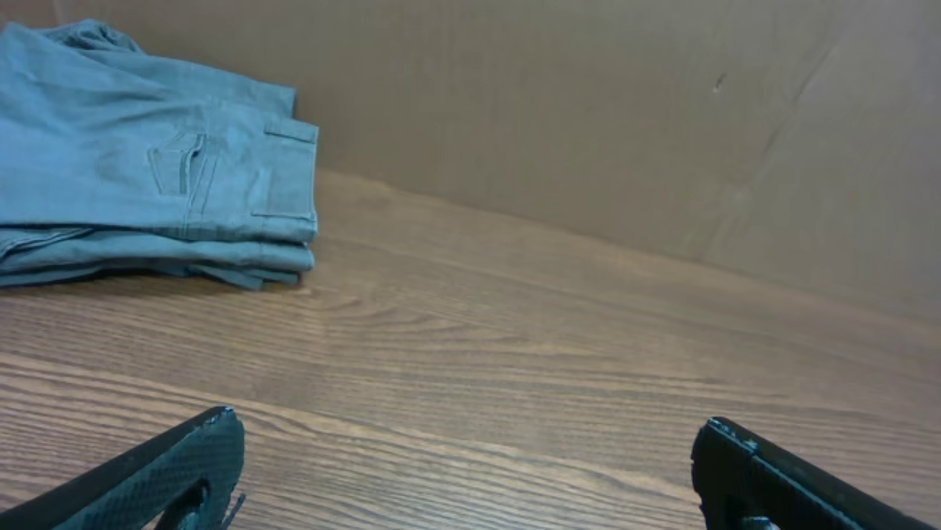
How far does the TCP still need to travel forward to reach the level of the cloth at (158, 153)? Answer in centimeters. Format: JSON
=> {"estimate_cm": 31}
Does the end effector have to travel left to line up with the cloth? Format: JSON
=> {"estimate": true}
